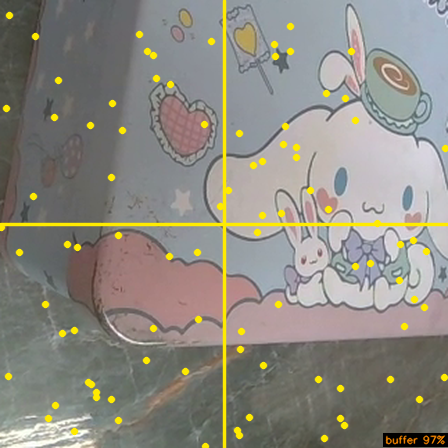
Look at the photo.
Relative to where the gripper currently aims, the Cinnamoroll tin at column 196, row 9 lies 0.7 cm to the left and 5.2 cm up.
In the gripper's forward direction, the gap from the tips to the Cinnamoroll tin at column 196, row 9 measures 5.8 cm.
